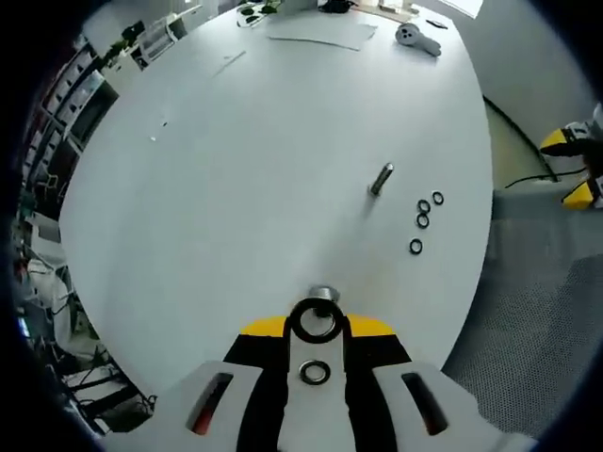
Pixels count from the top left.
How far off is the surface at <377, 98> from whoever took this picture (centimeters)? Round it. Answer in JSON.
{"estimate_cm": 27}
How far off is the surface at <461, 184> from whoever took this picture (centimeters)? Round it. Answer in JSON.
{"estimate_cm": 23}
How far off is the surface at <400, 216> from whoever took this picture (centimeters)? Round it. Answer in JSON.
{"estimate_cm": 22}
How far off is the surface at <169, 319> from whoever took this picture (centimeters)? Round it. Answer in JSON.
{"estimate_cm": 20}
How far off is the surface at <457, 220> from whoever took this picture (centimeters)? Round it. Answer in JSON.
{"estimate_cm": 22}
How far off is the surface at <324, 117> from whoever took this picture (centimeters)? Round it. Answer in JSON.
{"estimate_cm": 26}
